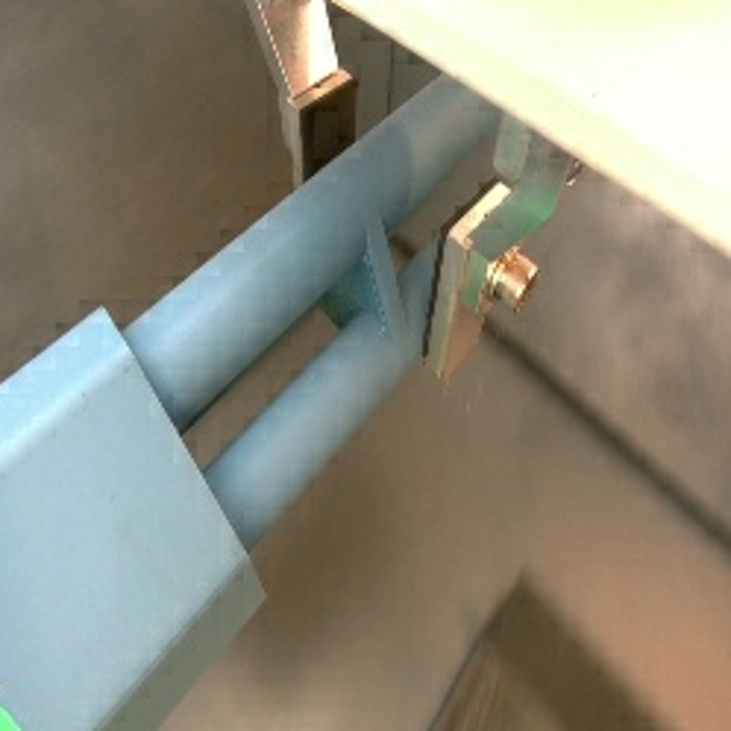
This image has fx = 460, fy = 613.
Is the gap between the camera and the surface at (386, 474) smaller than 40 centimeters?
Yes
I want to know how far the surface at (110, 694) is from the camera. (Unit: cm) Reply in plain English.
Relative to the camera, the surface at (110, 694) sits at a depth of 8.5 centimeters.
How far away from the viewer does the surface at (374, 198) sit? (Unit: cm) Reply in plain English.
From where the picture was taken, the surface at (374, 198) is about 12.3 centimeters away.
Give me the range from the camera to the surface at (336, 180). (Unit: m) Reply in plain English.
In camera coordinates, the surface at (336, 180) has a depth of 0.119 meters.
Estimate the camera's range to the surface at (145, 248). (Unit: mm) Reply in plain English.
The surface at (145, 248) lies at roughly 283 millimeters from the camera.
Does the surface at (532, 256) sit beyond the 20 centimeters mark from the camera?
Yes
